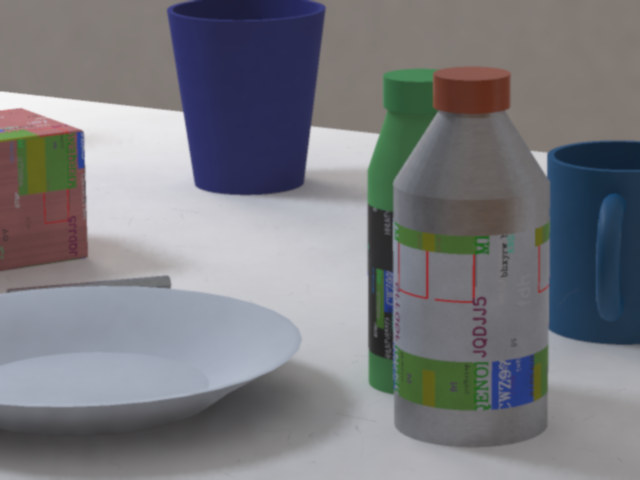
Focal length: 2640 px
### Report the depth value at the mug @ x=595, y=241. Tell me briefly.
Approximately 3.8 feet.

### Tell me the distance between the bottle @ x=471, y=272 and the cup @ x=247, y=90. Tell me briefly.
That's roughly 1.5 feet.

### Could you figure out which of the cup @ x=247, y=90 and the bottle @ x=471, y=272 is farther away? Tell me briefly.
Farther: the cup

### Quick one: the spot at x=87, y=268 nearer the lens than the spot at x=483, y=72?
no

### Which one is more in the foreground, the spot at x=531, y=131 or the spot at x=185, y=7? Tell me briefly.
The nearer one is the spot at x=185, y=7.

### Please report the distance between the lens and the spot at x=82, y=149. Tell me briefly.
The spot at x=82, y=149 sits about 4.3 feet away.

